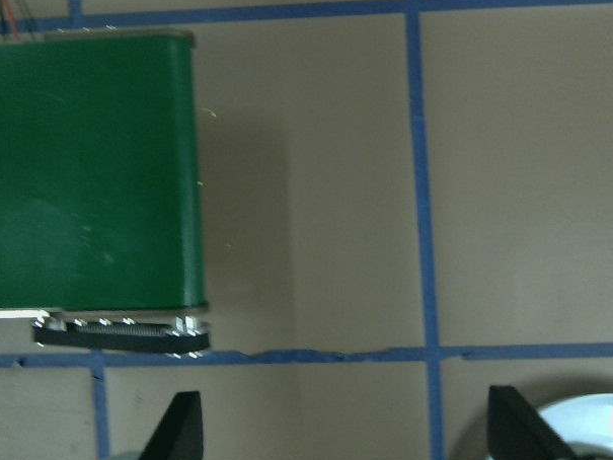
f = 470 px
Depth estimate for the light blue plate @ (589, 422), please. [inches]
13.0 inches.
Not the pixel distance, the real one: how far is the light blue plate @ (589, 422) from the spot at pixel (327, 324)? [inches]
7.8 inches.
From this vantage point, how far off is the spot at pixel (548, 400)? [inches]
13.5 inches.
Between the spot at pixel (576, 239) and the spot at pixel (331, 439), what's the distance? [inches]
9.1 inches.
